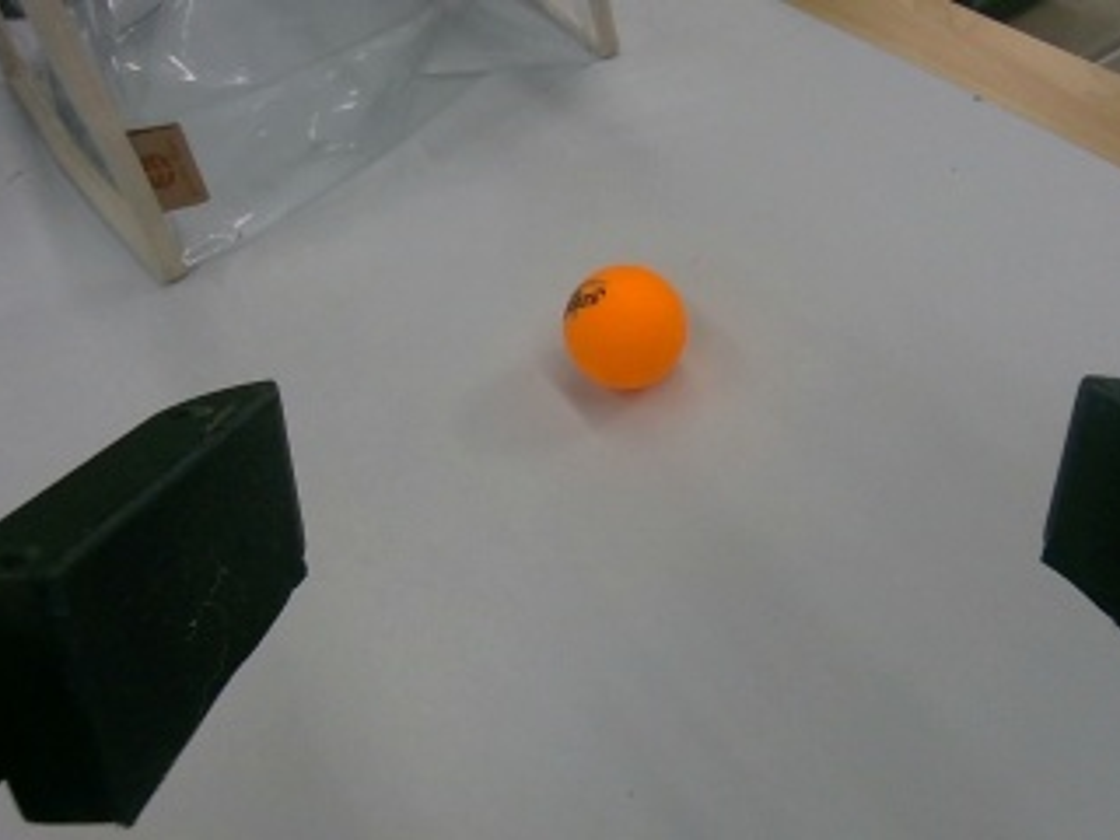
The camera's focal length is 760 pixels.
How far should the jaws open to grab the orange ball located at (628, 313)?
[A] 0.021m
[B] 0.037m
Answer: B
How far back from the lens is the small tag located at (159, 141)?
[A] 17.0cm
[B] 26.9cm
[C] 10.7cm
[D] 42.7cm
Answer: B
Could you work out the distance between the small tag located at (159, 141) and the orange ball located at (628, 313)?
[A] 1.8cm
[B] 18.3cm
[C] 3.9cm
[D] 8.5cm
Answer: B
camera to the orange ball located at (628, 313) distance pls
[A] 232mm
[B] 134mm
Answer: A
